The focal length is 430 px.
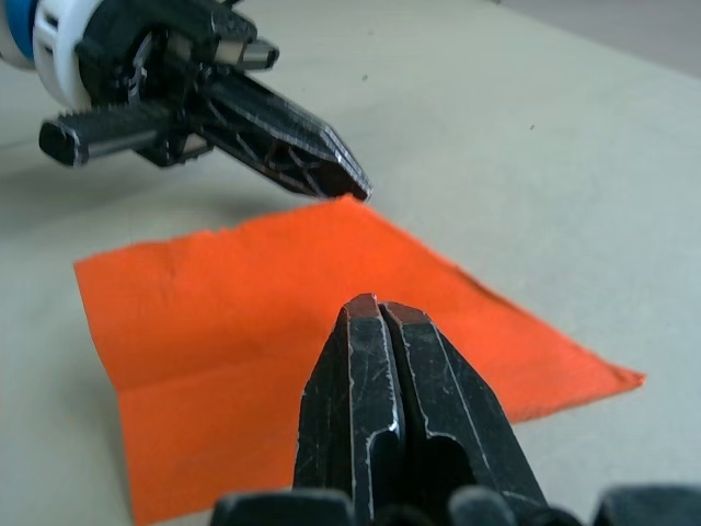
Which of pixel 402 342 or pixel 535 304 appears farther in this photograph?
pixel 535 304

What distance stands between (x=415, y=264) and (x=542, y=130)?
140 millimetres

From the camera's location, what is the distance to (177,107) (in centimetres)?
16.1

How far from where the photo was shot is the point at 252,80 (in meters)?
0.164

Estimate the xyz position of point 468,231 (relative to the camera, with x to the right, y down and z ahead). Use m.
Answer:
(0.050, -0.012, 0.178)

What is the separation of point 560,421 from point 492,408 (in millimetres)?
74

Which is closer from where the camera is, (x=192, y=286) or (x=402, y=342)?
(x=402, y=342)

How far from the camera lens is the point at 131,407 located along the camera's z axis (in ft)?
0.389

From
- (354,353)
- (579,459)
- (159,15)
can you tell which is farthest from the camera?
(159,15)

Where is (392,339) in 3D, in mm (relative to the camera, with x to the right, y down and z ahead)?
(8, 14, 76)

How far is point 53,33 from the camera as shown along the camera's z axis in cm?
14.9

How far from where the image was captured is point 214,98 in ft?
0.514

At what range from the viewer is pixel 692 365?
13.3 centimetres

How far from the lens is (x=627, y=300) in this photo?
0.497 feet

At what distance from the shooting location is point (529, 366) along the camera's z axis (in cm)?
13.2

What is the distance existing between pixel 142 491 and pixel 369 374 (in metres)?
0.080

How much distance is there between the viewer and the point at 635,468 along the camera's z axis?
0.113 meters

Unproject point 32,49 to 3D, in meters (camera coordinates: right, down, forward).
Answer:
(-0.118, -0.079, 0.157)

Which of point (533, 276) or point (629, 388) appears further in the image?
point (533, 276)

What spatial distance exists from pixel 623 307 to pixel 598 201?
2.42 inches

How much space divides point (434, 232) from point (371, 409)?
124mm

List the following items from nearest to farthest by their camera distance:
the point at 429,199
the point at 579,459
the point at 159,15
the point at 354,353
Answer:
the point at 354,353 → the point at 579,459 → the point at 159,15 → the point at 429,199

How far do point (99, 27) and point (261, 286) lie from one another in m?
0.110
